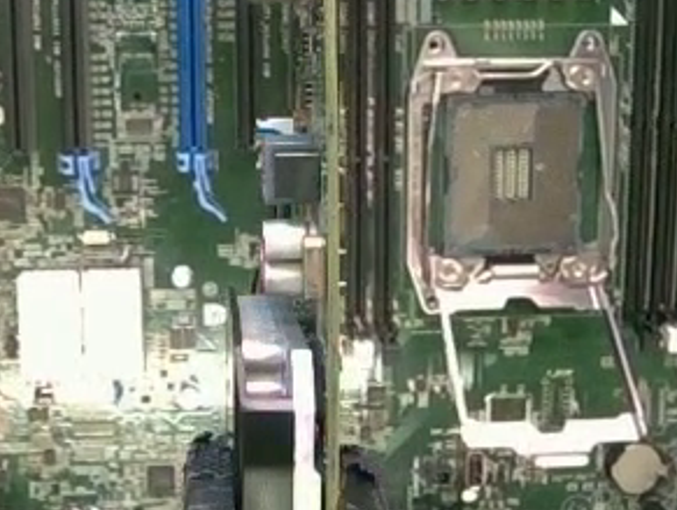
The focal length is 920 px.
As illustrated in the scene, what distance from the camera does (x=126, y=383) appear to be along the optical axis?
0.337 m

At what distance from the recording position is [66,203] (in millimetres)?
322

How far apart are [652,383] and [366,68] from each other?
0.164 m

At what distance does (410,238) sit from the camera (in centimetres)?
34.1

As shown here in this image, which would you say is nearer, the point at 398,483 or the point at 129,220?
the point at 129,220

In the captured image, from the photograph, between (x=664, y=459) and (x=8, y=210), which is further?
(x=664, y=459)

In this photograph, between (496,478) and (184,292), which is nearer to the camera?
(184,292)

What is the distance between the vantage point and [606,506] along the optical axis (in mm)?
375

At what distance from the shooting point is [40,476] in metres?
0.340

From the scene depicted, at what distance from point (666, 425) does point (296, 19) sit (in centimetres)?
21.0

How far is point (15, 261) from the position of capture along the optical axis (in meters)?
0.323

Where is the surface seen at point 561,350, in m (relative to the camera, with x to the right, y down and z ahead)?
(0.083, 0.035, 0.360)

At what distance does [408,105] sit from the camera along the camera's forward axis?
33.1cm

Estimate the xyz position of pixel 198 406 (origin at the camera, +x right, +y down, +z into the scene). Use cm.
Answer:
(-5.3, 5.6, 34.3)

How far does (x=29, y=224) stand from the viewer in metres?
0.321

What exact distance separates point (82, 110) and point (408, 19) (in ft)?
0.394

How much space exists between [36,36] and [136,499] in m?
0.176

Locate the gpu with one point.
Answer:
(275, 418)

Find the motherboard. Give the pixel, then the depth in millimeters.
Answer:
(75, 327), 327 millimeters
